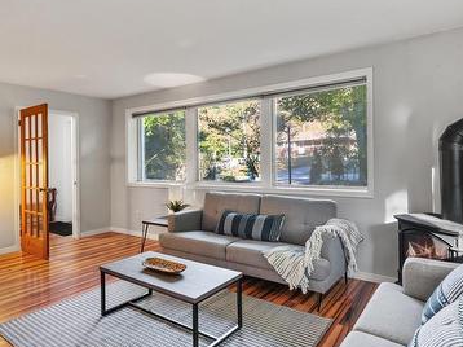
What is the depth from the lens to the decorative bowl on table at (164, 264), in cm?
247.5
